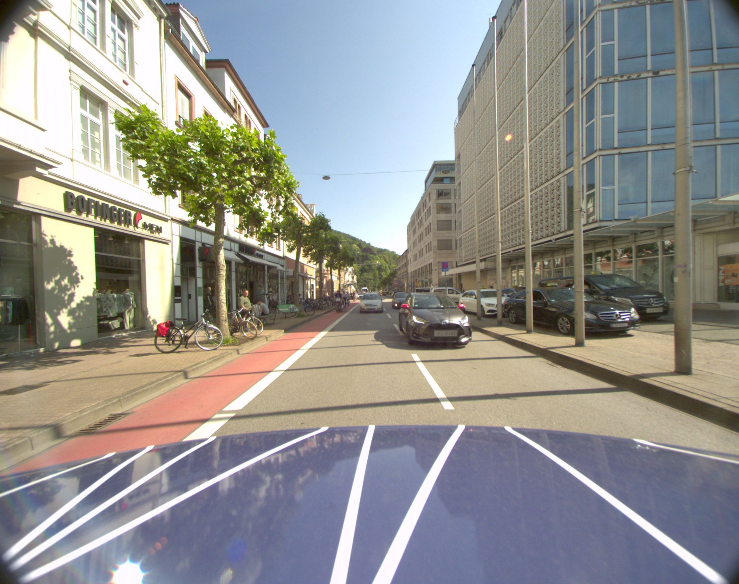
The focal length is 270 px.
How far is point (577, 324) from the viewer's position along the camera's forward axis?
606 centimetres

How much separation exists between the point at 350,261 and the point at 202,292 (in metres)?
24.7

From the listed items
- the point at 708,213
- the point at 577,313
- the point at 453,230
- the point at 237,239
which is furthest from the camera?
the point at 453,230

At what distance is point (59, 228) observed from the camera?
26.2ft

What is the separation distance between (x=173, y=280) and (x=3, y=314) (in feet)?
20.7

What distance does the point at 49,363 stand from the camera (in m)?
6.88

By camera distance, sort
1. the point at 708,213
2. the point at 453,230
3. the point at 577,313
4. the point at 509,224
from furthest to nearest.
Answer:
the point at 453,230 → the point at 509,224 → the point at 708,213 → the point at 577,313

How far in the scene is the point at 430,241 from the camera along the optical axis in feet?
203

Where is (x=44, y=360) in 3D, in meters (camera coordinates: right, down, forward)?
(-8.69, 1.82, 7.19)

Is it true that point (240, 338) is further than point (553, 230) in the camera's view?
No

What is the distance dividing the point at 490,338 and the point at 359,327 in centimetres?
576

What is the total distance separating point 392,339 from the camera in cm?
905

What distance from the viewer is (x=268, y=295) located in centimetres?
2236

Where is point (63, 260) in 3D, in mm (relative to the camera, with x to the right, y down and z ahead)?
(-9175, -950, 8091)

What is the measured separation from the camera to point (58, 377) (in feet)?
18.6

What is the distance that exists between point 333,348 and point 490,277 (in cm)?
2901

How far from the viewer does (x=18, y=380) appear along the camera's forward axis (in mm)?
5534

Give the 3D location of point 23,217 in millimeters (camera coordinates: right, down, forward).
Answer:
(-9288, -1987, 7252)

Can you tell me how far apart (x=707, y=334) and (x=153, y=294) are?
19197mm

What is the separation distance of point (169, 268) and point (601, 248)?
952 inches

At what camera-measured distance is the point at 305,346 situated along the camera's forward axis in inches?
335

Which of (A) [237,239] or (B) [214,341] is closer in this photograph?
(B) [214,341]

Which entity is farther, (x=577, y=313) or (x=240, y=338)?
(x=240, y=338)
